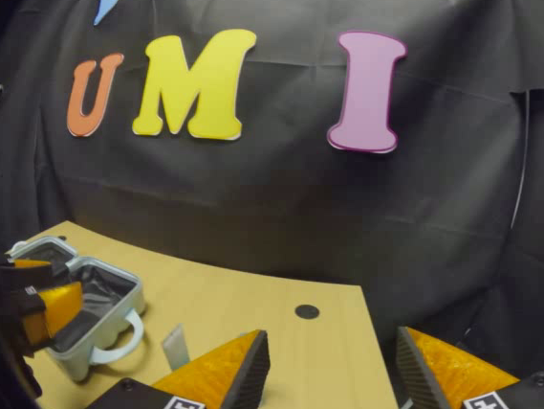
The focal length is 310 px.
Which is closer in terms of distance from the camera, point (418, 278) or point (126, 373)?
point (126, 373)

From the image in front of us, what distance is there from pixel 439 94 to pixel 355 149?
0.904ft

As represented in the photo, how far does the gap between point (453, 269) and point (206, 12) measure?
107.3cm

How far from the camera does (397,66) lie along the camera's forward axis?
25.52 inches

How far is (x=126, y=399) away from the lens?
7.1cm

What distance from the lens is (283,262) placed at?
81.5 cm

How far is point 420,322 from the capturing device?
2.641 ft

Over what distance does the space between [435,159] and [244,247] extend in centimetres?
55.5

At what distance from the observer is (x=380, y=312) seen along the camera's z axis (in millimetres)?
806

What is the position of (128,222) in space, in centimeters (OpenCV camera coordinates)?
(-42.9, 5.3, 86.4)

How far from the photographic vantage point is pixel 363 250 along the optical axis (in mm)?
773

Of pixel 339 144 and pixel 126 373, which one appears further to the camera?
pixel 339 144

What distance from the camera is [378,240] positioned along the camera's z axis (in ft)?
2.496

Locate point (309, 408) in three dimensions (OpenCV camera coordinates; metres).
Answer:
(0.042, 0.352, 0.383)

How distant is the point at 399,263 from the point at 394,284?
0.237ft

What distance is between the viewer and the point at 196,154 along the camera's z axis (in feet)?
2.590
